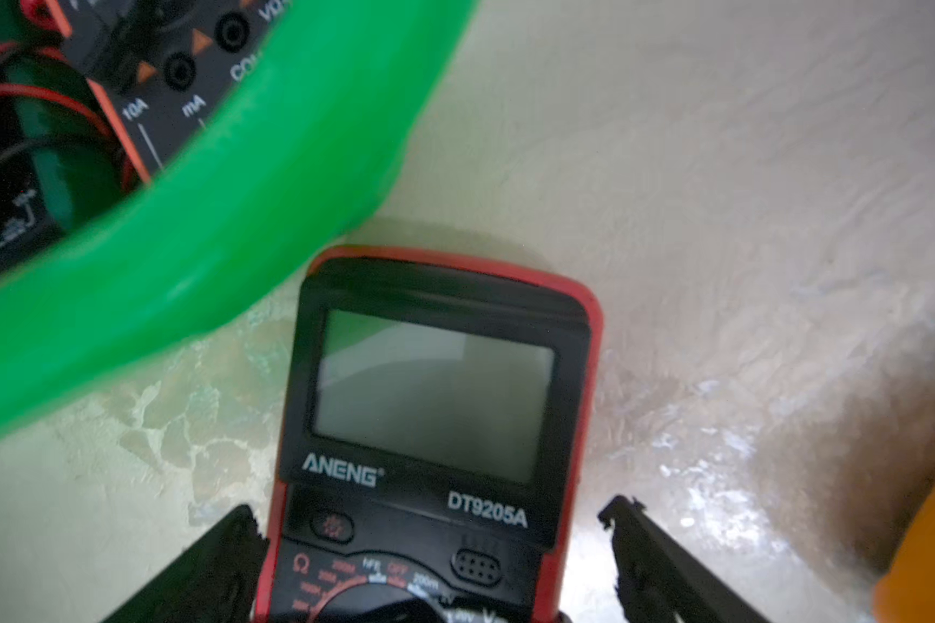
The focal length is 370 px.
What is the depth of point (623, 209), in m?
0.12
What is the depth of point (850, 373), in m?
0.11
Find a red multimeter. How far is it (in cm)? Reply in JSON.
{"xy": [438, 392], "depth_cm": 9.9}
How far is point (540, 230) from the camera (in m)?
0.12
